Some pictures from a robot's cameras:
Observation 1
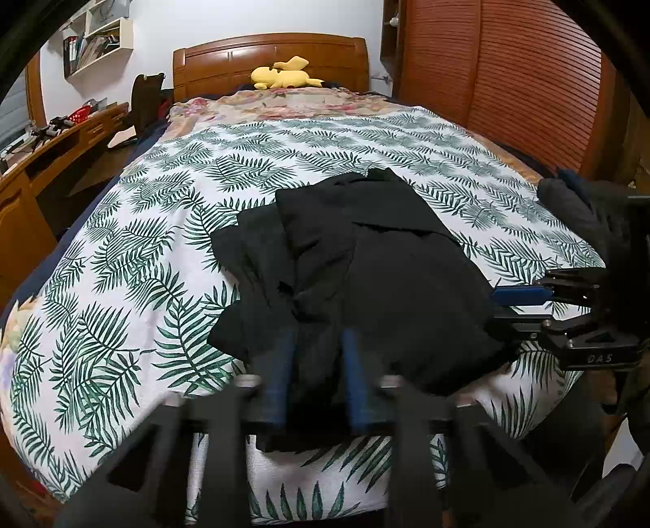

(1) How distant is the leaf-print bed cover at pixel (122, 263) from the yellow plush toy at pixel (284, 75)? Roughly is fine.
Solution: 1550 millimetres
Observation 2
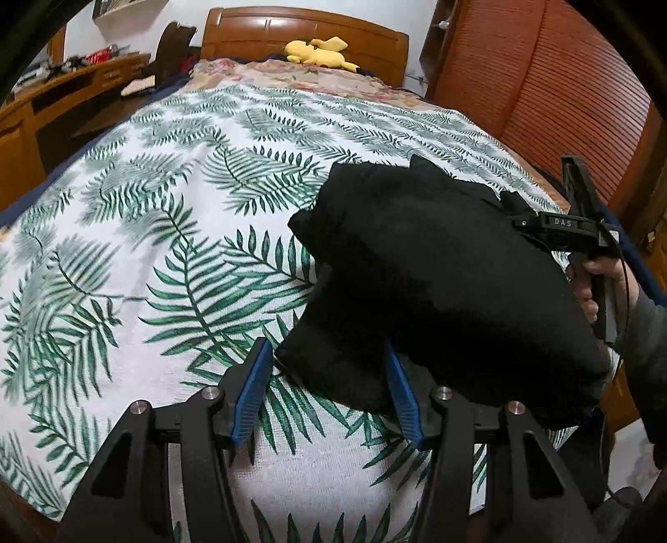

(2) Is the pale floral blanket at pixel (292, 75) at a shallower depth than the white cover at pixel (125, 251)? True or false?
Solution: false
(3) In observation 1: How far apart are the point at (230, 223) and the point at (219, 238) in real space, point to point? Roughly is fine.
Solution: Looks like 50 millimetres.
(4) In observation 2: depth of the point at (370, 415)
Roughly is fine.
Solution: It's 113 millimetres away.
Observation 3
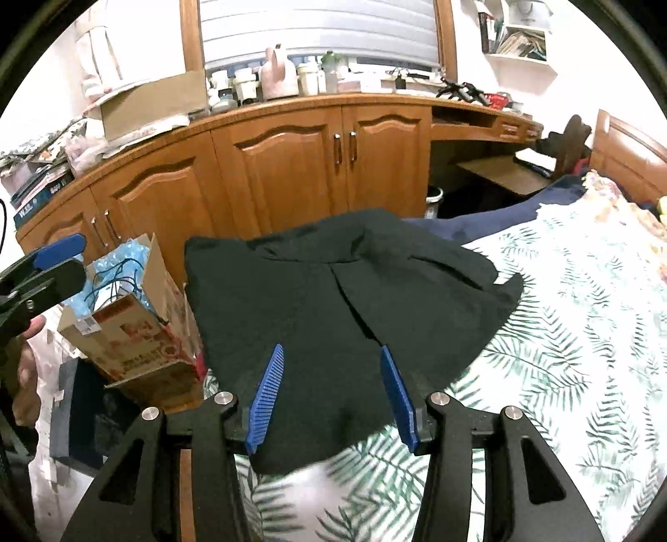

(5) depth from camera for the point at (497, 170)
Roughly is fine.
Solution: 1010 millimetres, roughly.
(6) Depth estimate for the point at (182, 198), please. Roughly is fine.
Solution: The point at (182, 198) sits about 668 millimetres away.
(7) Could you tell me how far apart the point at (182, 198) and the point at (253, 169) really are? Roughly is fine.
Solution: Roughly 235 millimetres.
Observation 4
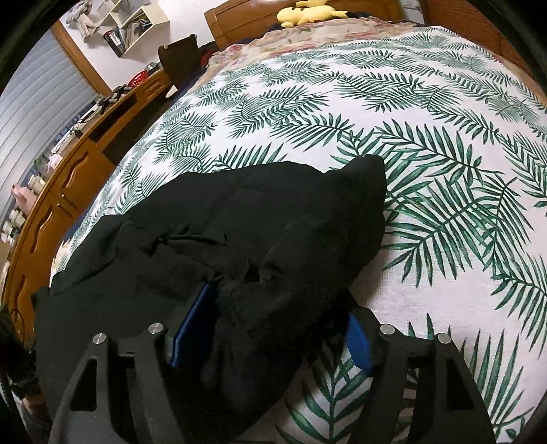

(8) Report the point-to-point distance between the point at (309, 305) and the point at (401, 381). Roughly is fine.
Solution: Roughly 51 millimetres in a straight line.
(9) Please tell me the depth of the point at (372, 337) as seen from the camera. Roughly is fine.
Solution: The point at (372, 337) sits about 63 millimetres away.
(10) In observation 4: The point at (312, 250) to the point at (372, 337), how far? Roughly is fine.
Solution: Just about 45 millimetres.
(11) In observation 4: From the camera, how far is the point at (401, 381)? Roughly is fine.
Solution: Estimated at 40 millimetres.
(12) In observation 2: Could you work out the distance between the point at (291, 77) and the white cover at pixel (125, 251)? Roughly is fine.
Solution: Roughly 1337 millimetres in a straight line.
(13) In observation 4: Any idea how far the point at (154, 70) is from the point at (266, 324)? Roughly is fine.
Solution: Best guess: 2263 millimetres.
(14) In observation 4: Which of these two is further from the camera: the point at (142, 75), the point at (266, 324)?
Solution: The point at (142, 75) is more distant.
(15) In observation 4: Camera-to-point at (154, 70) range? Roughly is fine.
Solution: It's roughly 1361 millimetres from the lens.
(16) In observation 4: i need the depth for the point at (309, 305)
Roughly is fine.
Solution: It's about 85 millimetres away.
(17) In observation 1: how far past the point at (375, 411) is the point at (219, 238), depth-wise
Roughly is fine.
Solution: Approximately 239 millimetres.
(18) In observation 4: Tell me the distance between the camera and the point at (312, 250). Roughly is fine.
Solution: Depth: 92 millimetres.
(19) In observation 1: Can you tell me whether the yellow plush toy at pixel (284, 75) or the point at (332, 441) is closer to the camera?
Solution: Looks like the point at (332, 441).
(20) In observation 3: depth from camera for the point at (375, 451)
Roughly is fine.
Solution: 186 millimetres.
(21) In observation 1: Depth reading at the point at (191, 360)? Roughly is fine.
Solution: About 189 millimetres from the camera.
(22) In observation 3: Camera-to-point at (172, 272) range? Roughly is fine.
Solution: Somewhere near 788 millimetres.
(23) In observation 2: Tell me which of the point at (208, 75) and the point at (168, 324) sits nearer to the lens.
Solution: the point at (168, 324)
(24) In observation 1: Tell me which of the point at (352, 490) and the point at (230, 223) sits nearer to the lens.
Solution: That would be the point at (352, 490).
